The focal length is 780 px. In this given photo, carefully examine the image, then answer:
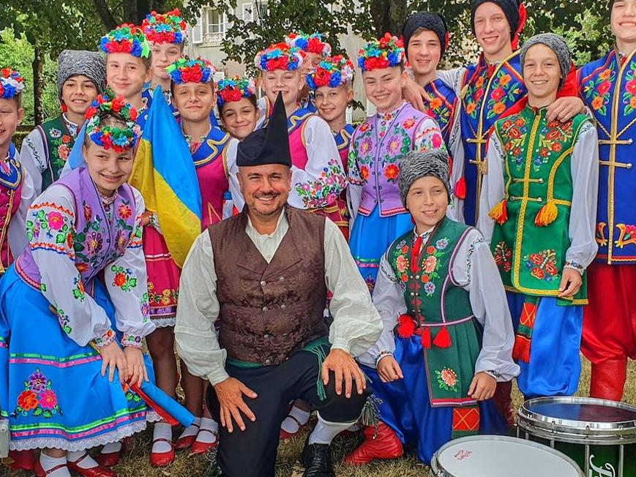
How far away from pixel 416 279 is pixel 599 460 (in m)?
1.12

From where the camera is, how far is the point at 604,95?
11.8ft

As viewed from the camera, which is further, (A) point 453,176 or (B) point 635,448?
(A) point 453,176

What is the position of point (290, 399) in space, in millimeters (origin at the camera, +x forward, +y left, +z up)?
(3454, 124, -712)

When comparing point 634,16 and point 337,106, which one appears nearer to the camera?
point 634,16

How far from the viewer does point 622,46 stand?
3.60 metres

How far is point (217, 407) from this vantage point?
373cm

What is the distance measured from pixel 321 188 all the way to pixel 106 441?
1.59 metres

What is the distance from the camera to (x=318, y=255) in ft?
11.3

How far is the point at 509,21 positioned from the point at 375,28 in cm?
712

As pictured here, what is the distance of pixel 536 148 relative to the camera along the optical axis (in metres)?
3.60

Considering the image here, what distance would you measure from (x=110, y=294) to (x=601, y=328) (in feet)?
7.48

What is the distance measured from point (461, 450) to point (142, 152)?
2108mm

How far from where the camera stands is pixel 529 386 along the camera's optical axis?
11.9 ft

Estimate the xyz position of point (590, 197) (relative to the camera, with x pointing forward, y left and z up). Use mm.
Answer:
(3539, -1204, 181)

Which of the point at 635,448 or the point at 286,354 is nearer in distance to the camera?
the point at 635,448

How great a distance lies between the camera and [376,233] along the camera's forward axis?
401cm

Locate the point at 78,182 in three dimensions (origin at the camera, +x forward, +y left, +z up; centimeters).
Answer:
(326, 102, 24)

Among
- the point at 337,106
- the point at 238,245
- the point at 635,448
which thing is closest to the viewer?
the point at 635,448

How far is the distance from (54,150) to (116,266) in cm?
95

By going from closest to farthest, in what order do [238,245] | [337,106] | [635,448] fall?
[635,448] < [238,245] < [337,106]

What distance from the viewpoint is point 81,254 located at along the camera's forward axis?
330 cm

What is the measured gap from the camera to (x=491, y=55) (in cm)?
404
